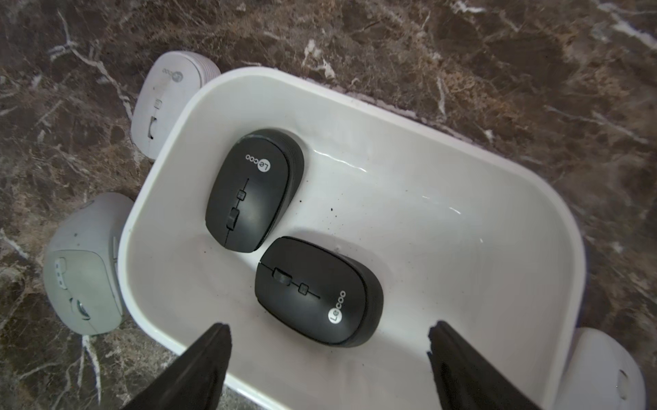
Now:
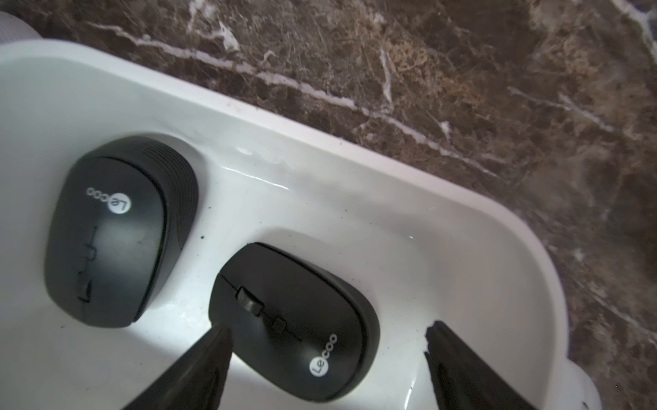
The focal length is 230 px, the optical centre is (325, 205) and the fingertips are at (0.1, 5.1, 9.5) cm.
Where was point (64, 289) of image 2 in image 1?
[218, 221]
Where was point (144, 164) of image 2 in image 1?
[279, 144]
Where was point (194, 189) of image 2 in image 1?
[302, 165]
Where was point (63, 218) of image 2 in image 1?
[228, 172]
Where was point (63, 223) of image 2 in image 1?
[227, 176]
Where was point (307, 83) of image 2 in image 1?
[381, 99]
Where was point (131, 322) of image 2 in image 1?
[253, 250]
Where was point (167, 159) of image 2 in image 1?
[289, 143]
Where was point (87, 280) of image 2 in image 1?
[236, 214]
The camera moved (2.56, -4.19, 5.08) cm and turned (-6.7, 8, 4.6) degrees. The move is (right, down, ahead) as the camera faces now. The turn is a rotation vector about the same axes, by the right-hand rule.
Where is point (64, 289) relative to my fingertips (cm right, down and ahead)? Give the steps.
Match in image 1: (218, 221)
Lens distortion: small
Without the rotation = (218, 221) rotated by (6.7, -8, -4.6) degrees = (177, 205)
Disparity in x = 177 − 64 = 113 px
Pixels from centre = 177 − 325 = -148 px
Depth = (focal length × move right − pixels from centre × move ahead) ÷ disparity = (230 × 2.56 − (-148) × 5.08) ÷ 113 = (588.8 − (-751.84)) ÷ 113 = 1340.64 ÷ 113 = 11.9 cm
Right of the camera ≈ -13.6 cm
Down from the camera ≈ 4.1 cm
Offset = (right, down, depth) − fingertips = (-13.6, 4.1, 11.9) − (0.1, 5.1, 9.5) = (-13.7, -1.0, 2.4) cm
Would closing now pinch that exact spot? no
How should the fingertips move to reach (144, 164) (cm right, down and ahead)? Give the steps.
Match in image 1: (279, 144)
Lens distortion: small
Without the rotation = (279, 144) rotated by (6.7, -8, -4.6) degrees = (235, 117)
Disparity in x = 235 − 144 = 91 px
Pixels from centre = 235 − 325 = -90 px
Depth = (focal length × move right − pixels from centre × move ahead) ÷ disparity = (230 × 2.56 − (-90) × 5.08) ÷ 91 = (588.8 − (-457.2)) ÷ 91 = 1046 ÷ 91 = 11.5 cm
Right of the camera ≈ -9.1 cm
Down from the camera ≈ -1.9 cm
Offset = (right, down, depth) − fingertips = (-9.1, -1.9, 11.5) − (0.1, 5.1, 9.5) = (-9.2, -7.0, 2.0) cm
Would closing now pinch that exact spot? no
